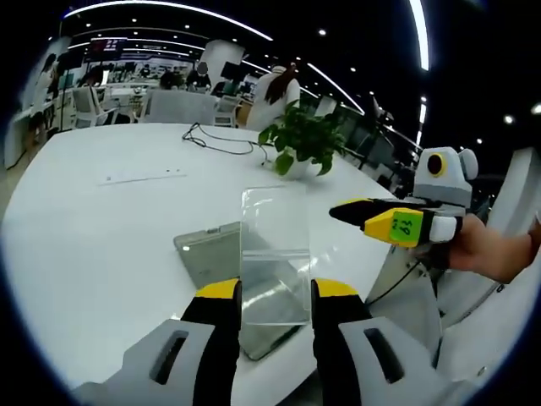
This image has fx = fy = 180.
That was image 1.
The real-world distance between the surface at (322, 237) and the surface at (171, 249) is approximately 15.2 inches.
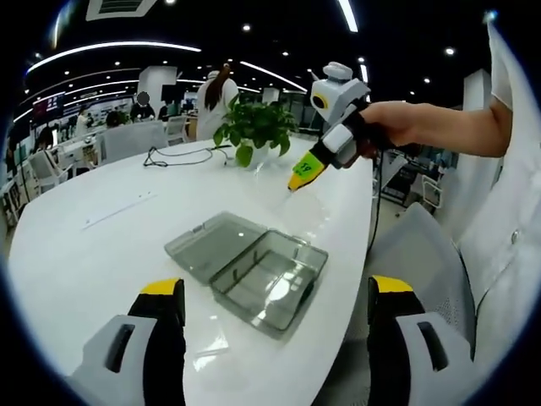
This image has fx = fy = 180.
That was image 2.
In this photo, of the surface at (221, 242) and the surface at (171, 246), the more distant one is the surface at (221, 242).
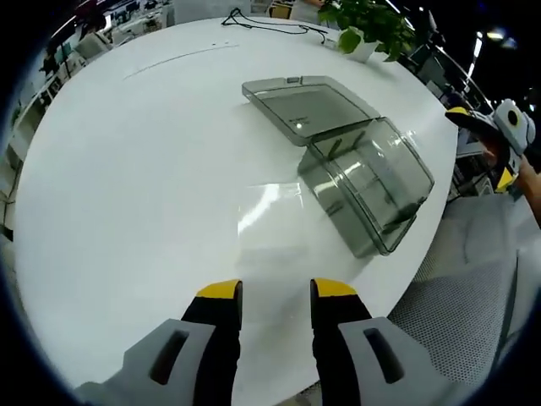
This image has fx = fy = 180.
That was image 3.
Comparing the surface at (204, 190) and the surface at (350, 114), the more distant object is the surface at (350, 114).
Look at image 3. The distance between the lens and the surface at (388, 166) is 8.6 inches.
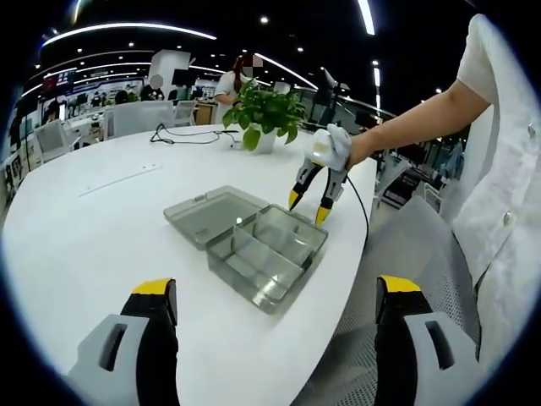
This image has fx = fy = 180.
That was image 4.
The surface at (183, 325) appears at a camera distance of 5.8 inches.
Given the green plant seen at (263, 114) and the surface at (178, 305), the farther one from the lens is the green plant seen at (263, 114).
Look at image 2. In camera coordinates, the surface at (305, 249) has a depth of 11.6 inches.
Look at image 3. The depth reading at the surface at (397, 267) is 6.3 inches.
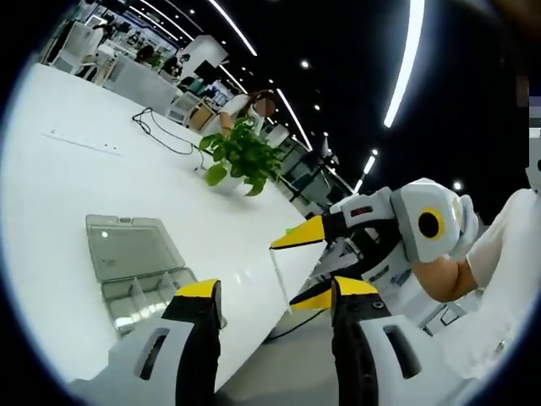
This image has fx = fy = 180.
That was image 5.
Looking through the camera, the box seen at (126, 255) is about 7.5 inches away.
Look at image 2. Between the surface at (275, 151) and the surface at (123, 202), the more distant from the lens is the surface at (275, 151).
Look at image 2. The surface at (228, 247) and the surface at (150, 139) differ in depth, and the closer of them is the surface at (228, 247).
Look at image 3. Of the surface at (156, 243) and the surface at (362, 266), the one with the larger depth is the surface at (362, 266).
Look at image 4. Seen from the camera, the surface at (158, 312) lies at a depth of 2.3 inches.
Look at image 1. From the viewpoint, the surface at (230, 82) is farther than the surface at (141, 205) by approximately 110.0 inches.
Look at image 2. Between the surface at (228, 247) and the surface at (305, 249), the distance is 5.2 inches.
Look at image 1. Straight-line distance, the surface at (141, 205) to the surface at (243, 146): 25.2 inches.
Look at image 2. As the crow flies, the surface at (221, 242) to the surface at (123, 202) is 14.3 inches.
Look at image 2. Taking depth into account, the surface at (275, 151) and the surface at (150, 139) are 33.9 inches apart.
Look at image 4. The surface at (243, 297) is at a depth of 8.0 inches.
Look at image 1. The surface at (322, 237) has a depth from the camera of 19.2 inches.
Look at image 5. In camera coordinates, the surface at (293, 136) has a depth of 215.4 inches.
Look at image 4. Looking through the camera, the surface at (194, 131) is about 36.3 inches away.
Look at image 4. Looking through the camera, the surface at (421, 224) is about 9.5 inches away.
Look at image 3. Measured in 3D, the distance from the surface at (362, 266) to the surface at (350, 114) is 7.7 inches.
